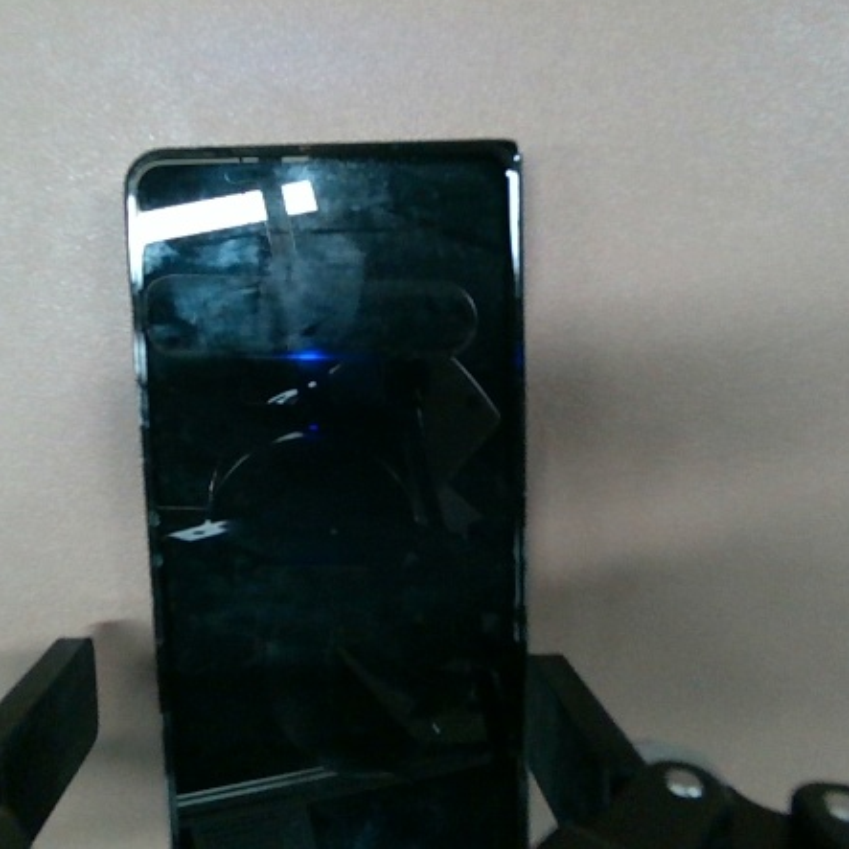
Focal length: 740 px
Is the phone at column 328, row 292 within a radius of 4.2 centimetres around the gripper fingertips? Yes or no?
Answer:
No.
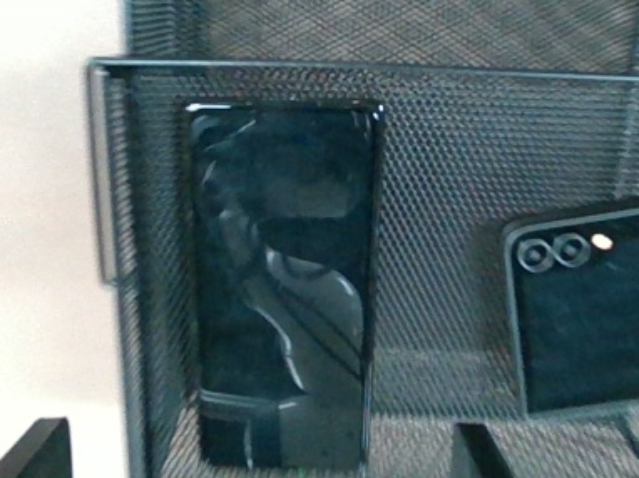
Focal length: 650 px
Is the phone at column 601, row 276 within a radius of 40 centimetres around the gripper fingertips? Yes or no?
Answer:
Yes.
